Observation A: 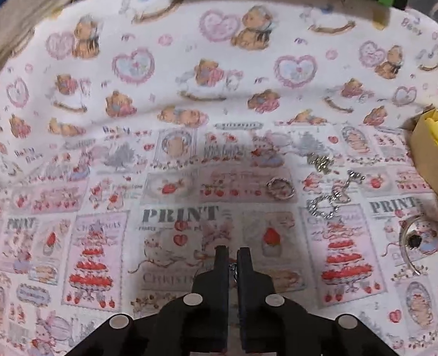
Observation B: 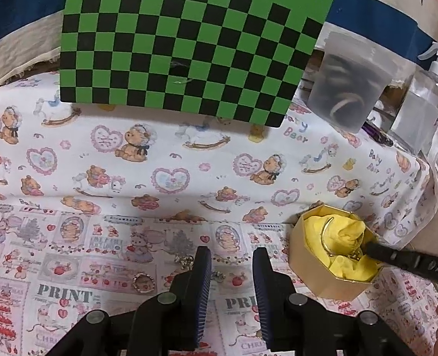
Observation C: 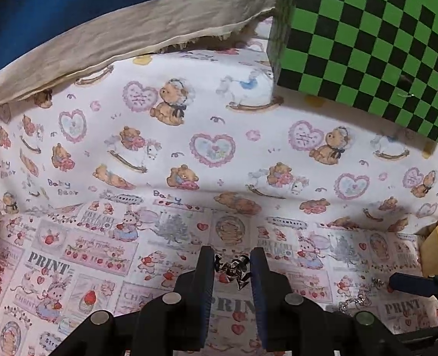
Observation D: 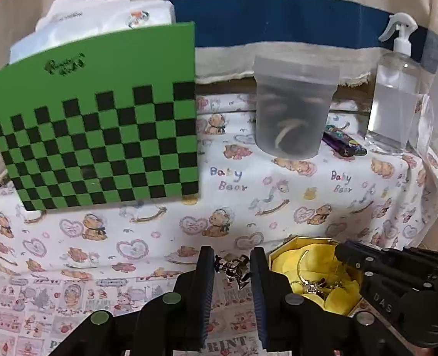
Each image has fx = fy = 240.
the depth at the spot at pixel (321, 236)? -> About 295 mm.
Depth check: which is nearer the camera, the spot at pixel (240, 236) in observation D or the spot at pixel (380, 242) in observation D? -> The spot at pixel (240, 236) in observation D.
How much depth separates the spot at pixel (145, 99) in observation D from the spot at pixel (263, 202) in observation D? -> About 100 mm.
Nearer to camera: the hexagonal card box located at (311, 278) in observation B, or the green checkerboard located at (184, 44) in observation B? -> The green checkerboard.
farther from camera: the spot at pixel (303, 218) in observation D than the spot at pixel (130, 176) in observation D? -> Yes.
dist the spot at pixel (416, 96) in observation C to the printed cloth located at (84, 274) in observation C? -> About 291 mm.
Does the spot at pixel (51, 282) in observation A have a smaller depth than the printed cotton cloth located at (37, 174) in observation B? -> Yes.
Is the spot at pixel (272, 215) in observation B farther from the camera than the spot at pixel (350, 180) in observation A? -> Yes.
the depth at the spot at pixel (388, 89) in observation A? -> About 179 mm.
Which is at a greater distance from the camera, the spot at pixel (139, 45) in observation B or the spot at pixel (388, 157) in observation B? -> The spot at pixel (388, 157) in observation B.
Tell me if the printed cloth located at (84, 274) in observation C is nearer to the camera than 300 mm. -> Yes.
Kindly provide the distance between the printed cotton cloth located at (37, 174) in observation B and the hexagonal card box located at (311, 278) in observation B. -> About 304 mm.
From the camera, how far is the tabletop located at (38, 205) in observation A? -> About 180 mm.
